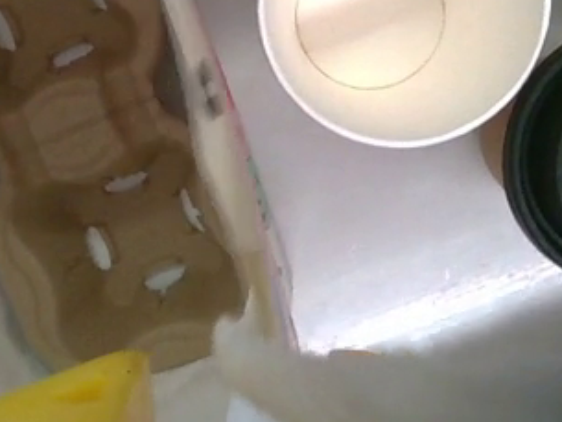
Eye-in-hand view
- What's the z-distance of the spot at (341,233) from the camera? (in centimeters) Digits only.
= 33.7
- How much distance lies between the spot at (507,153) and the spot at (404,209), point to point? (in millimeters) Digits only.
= 99
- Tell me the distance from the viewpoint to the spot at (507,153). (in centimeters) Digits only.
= 23.9
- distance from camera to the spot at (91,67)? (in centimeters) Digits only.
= 30.0
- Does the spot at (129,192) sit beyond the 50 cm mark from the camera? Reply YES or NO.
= NO
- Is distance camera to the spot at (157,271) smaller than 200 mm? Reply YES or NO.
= NO
